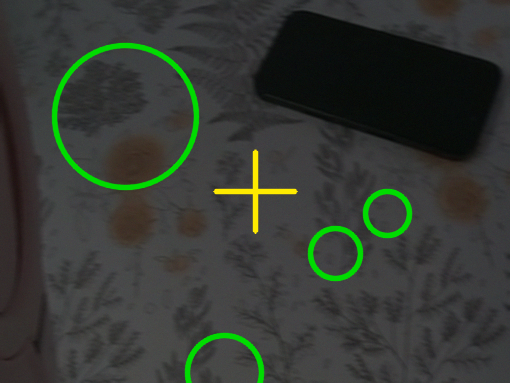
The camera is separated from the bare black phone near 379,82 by 38.8 cm.
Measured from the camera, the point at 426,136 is 36.7 cm away.
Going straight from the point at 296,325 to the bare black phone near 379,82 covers 16.2 cm.
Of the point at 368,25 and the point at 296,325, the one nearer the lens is the point at 296,325.
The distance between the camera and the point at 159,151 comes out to 40.0 cm.
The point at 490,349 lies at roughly 31.6 cm from the camera.
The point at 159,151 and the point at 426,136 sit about 16.8 cm from each other.
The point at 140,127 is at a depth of 41.0 cm.
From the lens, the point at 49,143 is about 41.6 cm away.
